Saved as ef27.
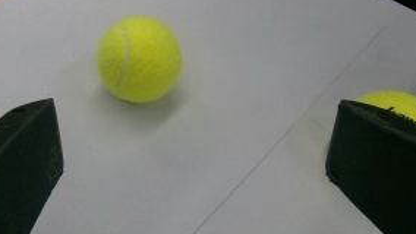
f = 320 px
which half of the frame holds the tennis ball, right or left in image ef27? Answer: Left
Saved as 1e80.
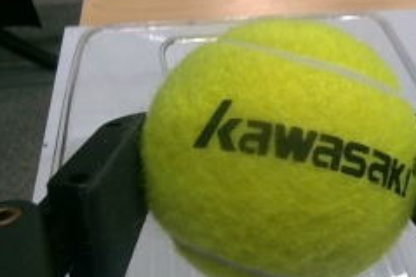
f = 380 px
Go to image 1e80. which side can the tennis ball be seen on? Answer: Right
